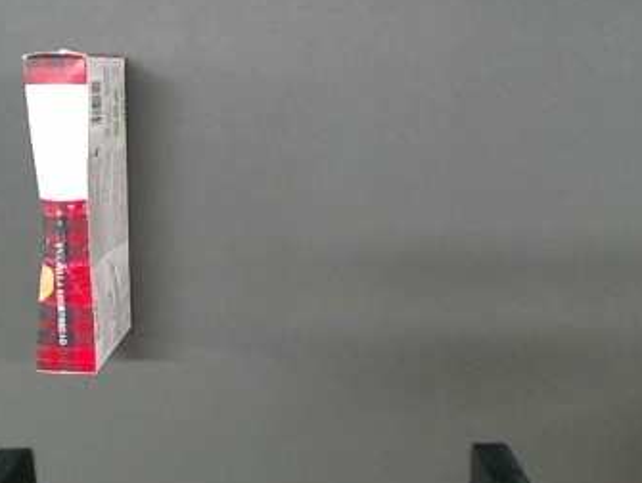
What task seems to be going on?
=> A gripper seems to be positioned over a surface, possibly to pick up the item lying on it.
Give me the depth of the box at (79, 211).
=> approximately 456 mm
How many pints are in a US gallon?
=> 8 pints
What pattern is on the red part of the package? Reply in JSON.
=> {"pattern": "plaid"}
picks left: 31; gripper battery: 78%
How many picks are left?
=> 31 picks
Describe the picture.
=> A narrow red plaid box with a white patch and a pale printed side rests on a plain grey surface, with two dark gripper tips at the bottom edge.
